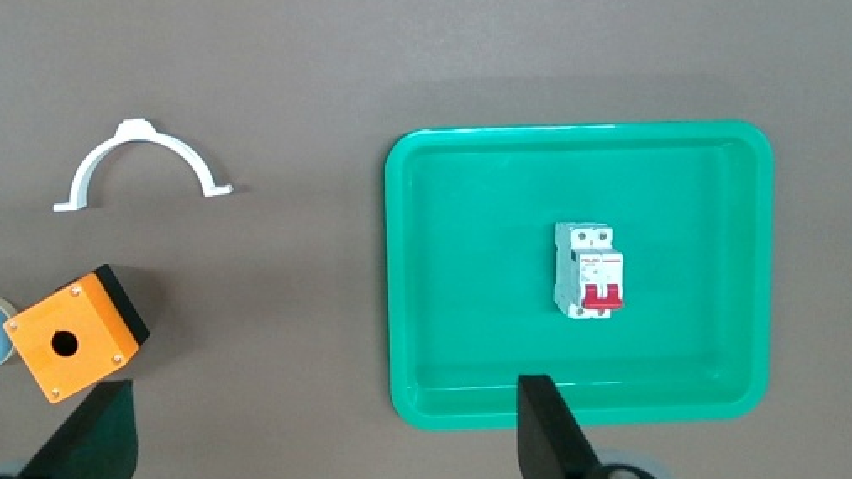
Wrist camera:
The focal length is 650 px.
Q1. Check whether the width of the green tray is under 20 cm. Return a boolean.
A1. False

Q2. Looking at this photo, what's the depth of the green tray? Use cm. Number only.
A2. 57.6

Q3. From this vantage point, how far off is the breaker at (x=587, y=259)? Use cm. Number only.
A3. 51.9

